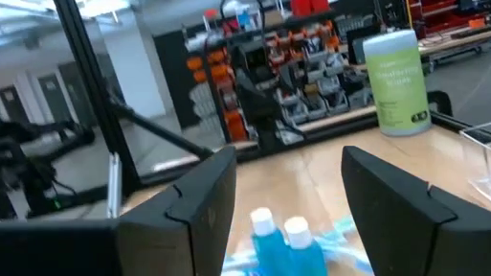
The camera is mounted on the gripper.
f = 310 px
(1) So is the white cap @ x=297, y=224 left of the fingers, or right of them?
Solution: Compared with the jaws, the white cap @ x=297, y=224 is off to the right.
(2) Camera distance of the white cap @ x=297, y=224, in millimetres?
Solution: Measured from the camera, the white cap @ x=297, y=224 is 304 mm away.
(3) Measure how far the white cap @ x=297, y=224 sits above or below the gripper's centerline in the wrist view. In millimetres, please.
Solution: The up/down offset of the white cap @ x=297, y=224 from the tool axis, in the gripper's frame, is 161 mm down.
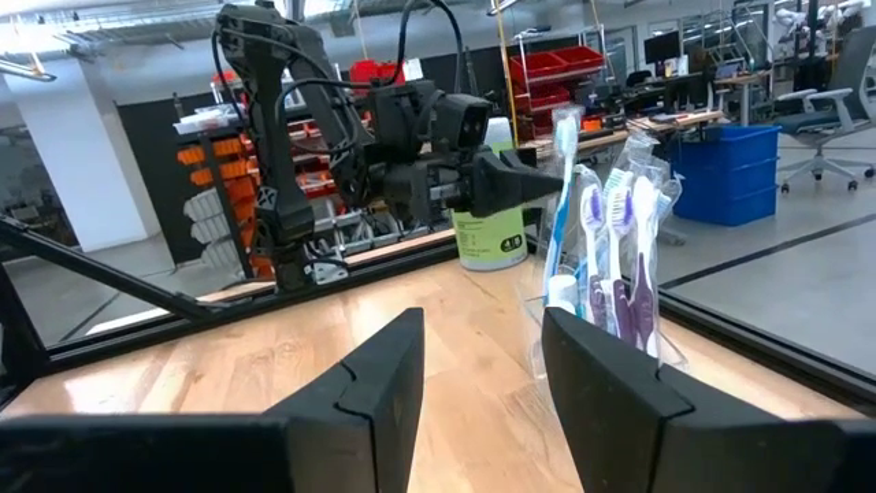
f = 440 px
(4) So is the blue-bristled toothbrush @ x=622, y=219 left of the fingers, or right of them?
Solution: Compared with the jaws, the blue-bristled toothbrush @ x=622, y=219 is off to the right.
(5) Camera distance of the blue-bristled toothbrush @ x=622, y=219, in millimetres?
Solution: Measured from the camera, the blue-bristled toothbrush @ x=622, y=219 is 263 mm away.
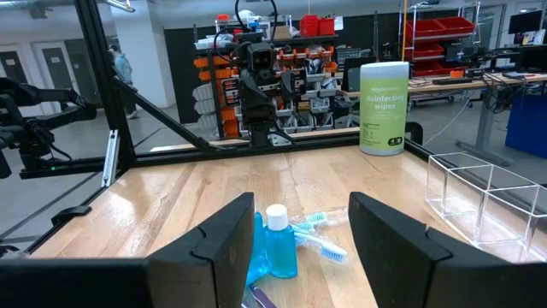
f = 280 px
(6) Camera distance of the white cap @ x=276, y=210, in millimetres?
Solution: Measured from the camera, the white cap @ x=276, y=210 is 301 mm away.
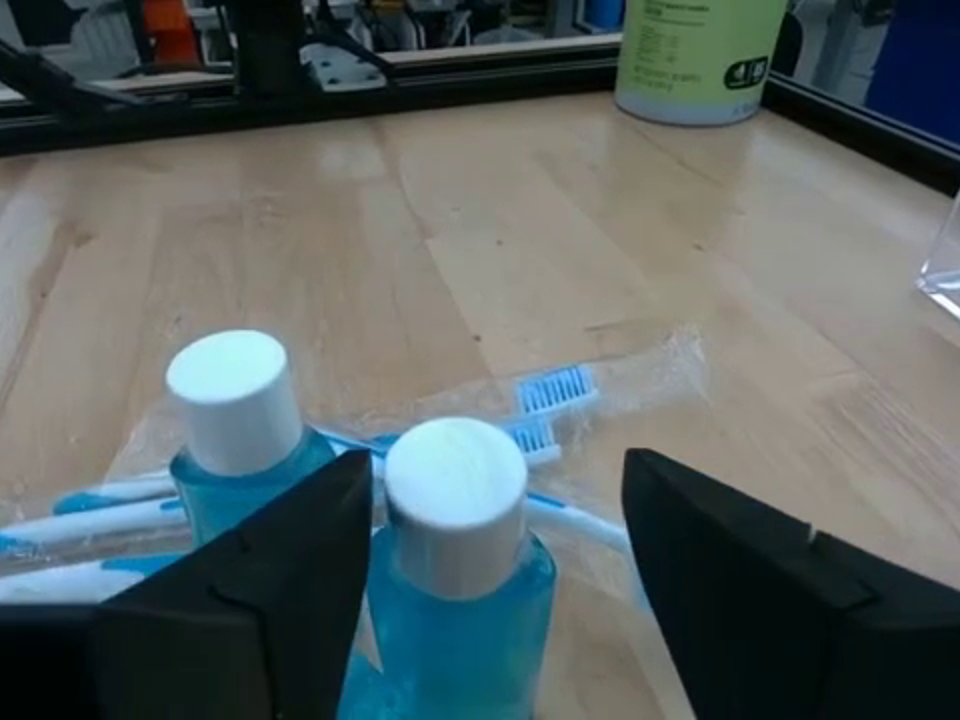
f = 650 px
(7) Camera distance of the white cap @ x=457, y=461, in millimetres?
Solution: Measured from the camera, the white cap @ x=457, y=461 is 103 mm away.
